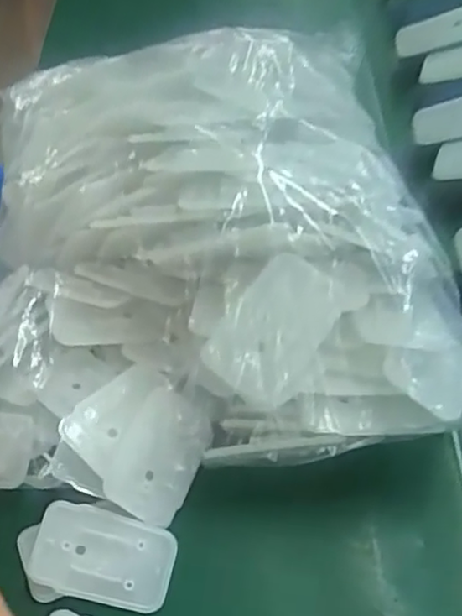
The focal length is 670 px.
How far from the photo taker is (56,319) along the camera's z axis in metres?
0.37

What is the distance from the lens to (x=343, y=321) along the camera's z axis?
13.30 inches

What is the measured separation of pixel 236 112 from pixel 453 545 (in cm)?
24.7

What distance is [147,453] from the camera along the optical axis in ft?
1.11

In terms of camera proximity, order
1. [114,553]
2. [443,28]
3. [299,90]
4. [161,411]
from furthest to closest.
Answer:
[443,28]
[299,90]
[161,411]
[114,553]

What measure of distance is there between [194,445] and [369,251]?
123 millimetres

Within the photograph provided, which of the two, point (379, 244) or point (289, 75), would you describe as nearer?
point (379, 244)

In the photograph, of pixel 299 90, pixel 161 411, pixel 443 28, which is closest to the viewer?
pixel 161 411

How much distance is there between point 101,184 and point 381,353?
178 mm

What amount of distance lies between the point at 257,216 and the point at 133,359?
3.99 inches

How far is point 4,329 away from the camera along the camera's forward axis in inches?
15.01

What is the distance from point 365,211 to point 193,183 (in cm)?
8.6

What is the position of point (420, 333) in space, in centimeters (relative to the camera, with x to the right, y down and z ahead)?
(8.5, 1.5, 33.0)

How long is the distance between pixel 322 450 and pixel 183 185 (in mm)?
153

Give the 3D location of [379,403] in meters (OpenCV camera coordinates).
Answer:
(0.068, 0.047, 0.329)

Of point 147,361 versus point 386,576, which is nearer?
point 386,576

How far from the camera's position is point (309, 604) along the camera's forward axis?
11.96 inches

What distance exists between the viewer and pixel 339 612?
0.989 feet

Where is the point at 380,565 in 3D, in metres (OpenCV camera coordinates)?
(0.072, 0.124, 0.321)

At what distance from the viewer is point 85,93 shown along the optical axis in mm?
444

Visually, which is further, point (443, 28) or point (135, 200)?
point (443, 28)

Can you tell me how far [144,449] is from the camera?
34.1 cm

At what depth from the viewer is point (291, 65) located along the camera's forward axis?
16.67 inches
